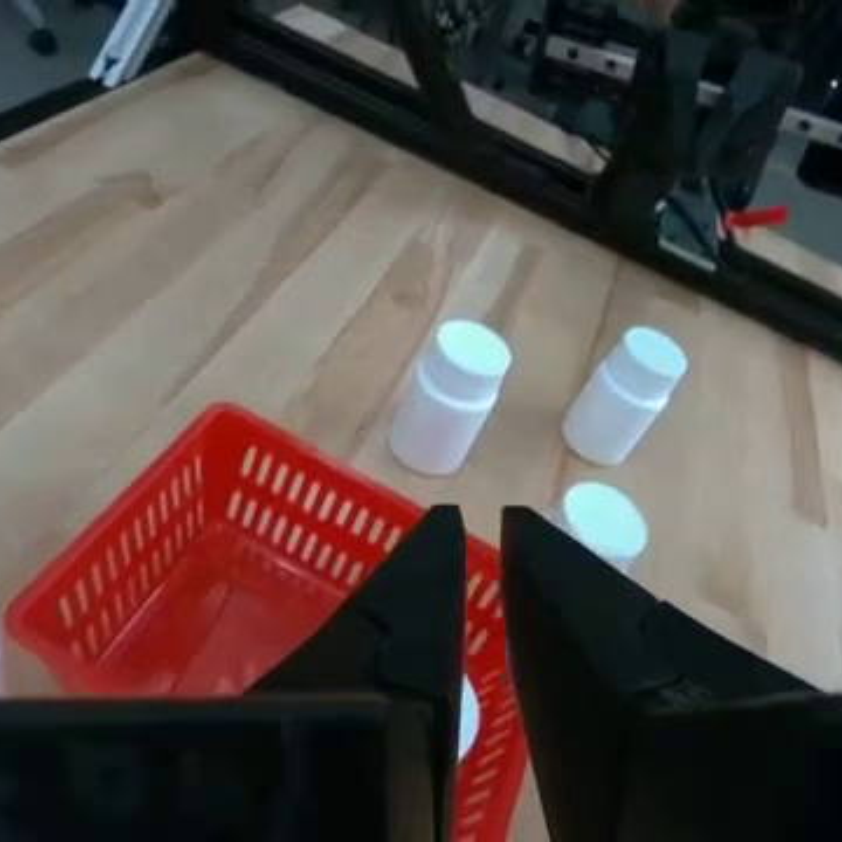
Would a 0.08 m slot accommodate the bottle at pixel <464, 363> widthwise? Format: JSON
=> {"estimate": true}
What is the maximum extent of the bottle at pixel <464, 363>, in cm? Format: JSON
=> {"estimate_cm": 7.7}
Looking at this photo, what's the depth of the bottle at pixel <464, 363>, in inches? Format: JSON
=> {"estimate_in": 13.0}
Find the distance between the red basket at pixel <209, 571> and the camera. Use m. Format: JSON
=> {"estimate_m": 0.298}
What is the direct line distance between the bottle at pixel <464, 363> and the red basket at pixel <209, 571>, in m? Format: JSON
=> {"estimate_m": 0.136}
